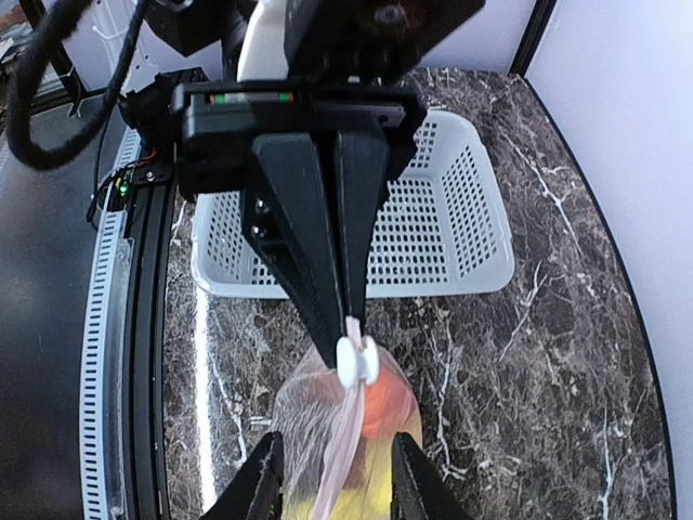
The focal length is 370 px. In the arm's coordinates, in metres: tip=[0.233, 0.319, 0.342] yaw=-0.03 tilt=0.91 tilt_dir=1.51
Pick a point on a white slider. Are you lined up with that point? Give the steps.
White slider: at (357, 365)
Going straight down, the gripper lands at: (325, 438)
Offset right in the image ≈ 0.006 m
Offset up in the image ≈ 0.025 m
Image right, in the arm's axes = (cos(yaw), sin(yaw)) = (cos(-0.03), sin(-0.03)) = (1.000, -0.030)
Image up, in the arm's axes = (-sin(yaw), cos(yaw)) = (0.030, 1.000)
Move = offset right × image right + offset up × image up = 0.006 × (1.000, -0.030) + 0.025 × (0.030, 1.000) = (0.007, 0.025) m
New position = tip + move = (0.233, 0.319) + (0.007, 0.025) = (0.240, 0.344) m
Distance to move = √(0.007² + 0.025²) = 0.026 m
Lined up (within 0.02 m)? 0.026 ≥ 0.02, so no
